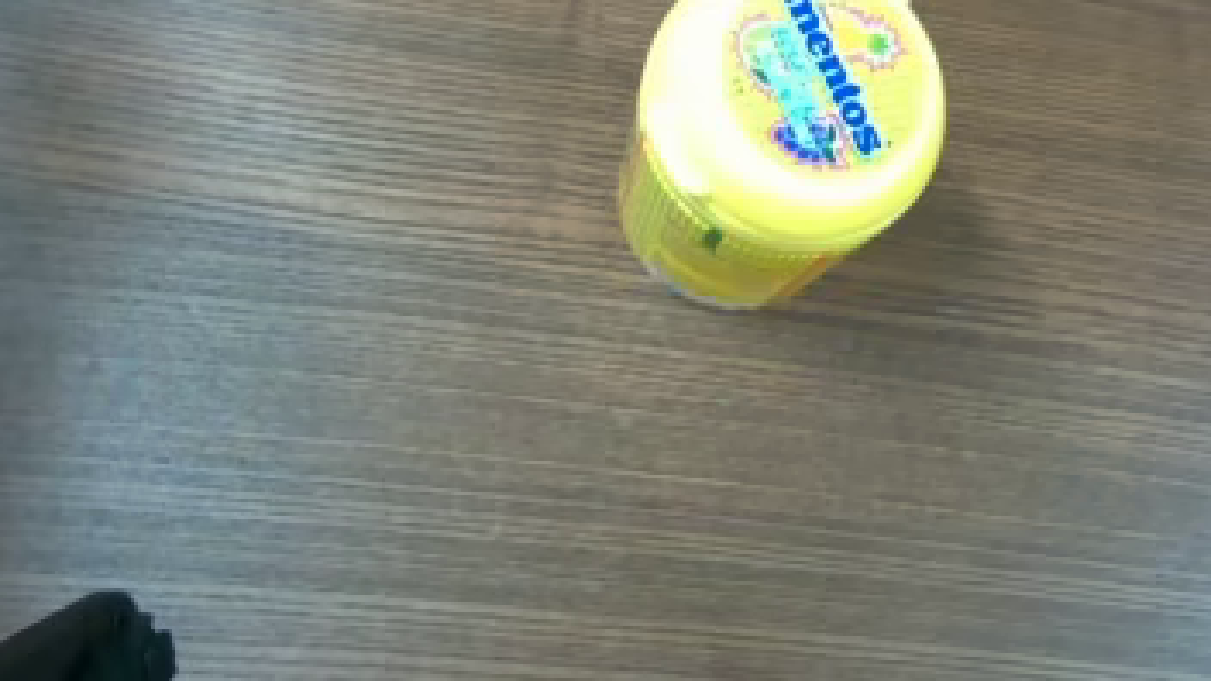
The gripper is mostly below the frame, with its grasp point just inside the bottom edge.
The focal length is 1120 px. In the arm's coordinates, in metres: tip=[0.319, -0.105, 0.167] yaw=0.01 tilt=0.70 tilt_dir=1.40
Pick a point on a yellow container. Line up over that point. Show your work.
Yellow container: at (789, 139)
Going straight down, the gripper lands at: (600, 565)
Gap right in the picture ≈ 0.025 m
Gap up in the picture ≈ 0.076 m
Picture right, in the arm's axes = (cos(yaw), sin(yaw)) = (cos(0.01), sin(0.01)) = (1.000, 0.010)
Picture up, in the arm's axes = (-sin(yaw), cos(yaw)) = (-0.010, 1.000)
Move = gap right × picture right + gap up × picture up = 0.025 × (1.000, 0.010) + 0.076 × (-0.010, 1.000) = (0.024, 0.076) m
Target = tip + move = (0.319, -0.105) + (0.024, 0.076) = (0.343, -0.029) m
Length of the move = √(0.024² + 0.076²) = 0.080 m
Lined up already (within 0.02 m)? 0.080 ≥ 0.02, so no
